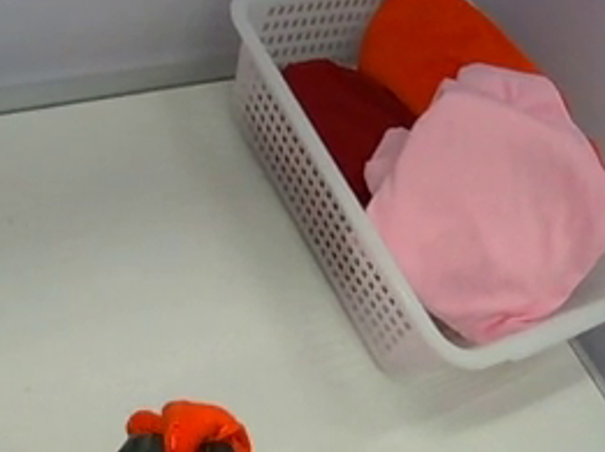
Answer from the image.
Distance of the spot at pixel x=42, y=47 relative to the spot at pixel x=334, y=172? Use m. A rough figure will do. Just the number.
0.25
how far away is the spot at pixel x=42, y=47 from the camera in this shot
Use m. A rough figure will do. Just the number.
0.71
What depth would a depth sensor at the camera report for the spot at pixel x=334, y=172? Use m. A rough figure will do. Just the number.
0.66
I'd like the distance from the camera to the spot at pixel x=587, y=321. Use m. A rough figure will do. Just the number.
0.70
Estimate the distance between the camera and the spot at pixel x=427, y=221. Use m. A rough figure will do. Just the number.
0.69
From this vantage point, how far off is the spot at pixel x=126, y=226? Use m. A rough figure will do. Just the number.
0.68
